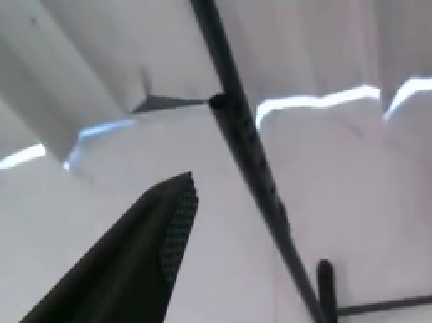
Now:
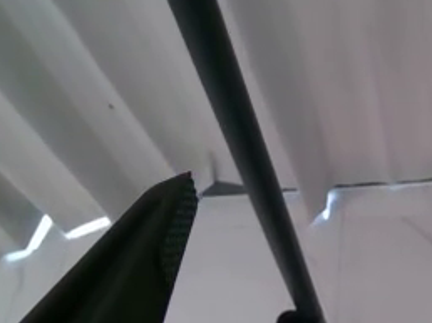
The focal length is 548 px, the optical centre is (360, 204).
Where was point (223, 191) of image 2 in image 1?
[157, 105]
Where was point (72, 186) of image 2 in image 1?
[3, 114]
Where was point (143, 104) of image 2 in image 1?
[67, 18]
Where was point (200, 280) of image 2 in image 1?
[142, 189]
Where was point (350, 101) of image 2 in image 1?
[271, 3]
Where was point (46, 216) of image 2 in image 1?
out of view
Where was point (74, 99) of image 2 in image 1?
out of view
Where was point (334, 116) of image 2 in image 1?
[257, 20]
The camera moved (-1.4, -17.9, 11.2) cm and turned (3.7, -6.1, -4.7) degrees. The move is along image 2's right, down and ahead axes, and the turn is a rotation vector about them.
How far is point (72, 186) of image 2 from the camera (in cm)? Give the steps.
Match in image 1: (3, 114)
Lens distortion: too large to triangulate
Estimated depth ≈ 140.6 cm
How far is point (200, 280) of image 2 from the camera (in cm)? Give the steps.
Match in image 1: (142, 189)
Lens distortion: small
Corrected for the turn = (142, 189) rotated by (-3.7, 6.1, 4.7) degrees = (208, 209)
Parallax in y = 209 − 280 = -71 px
Pixels from centre = 209 − 204 = 5 px
Depth = (focal length × move down − pixels from centre × move ahead) ÷ parallax = (548 × (-17.9) − 5 × 11.2) ÷ (-71) = (-9809.2 − 56) ÷ (-71) = -9865.2 ÷ (-71) = 138.9 cm
